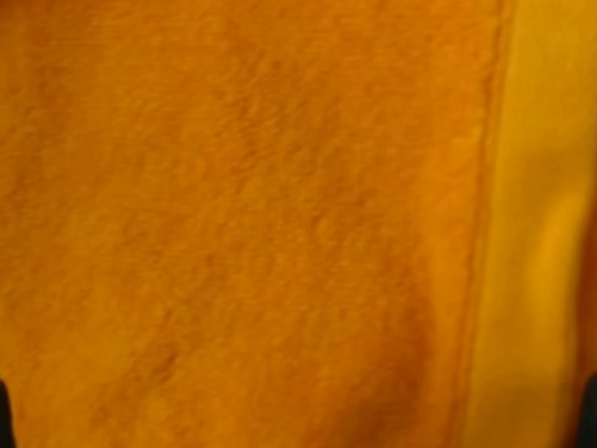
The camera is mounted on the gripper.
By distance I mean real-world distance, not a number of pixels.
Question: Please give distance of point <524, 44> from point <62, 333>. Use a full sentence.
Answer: The segment joining point <524, 44> and point <62, 333> has a length of 11.7 cm.

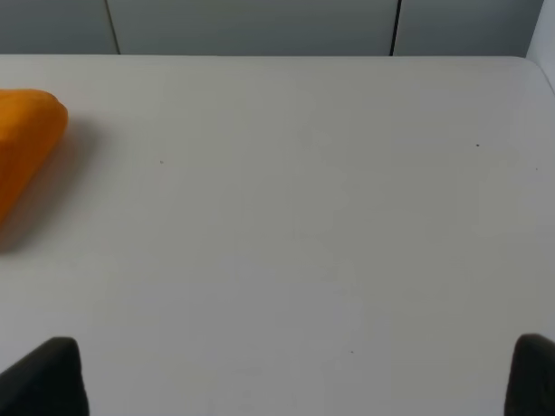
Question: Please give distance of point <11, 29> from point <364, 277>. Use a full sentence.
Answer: The segment joining point <11, 29> and point <364, 277> has a length of 63.5 cm.

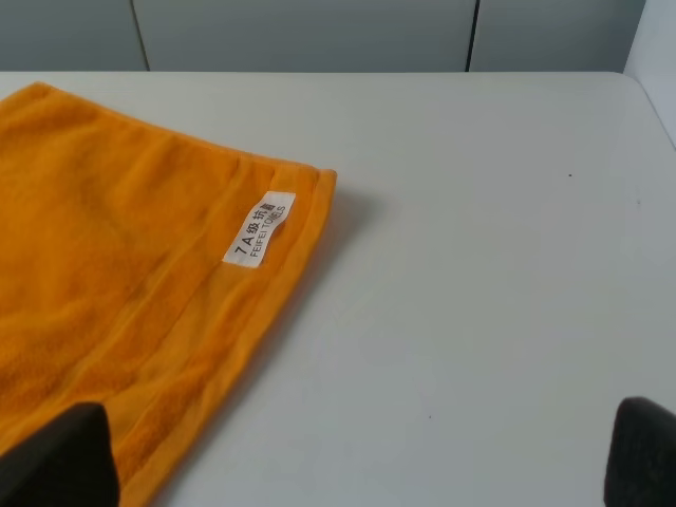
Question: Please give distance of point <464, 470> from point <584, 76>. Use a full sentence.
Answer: The segment joining point <464, 470> and point <584, 76> has a length of 45.4 cm.

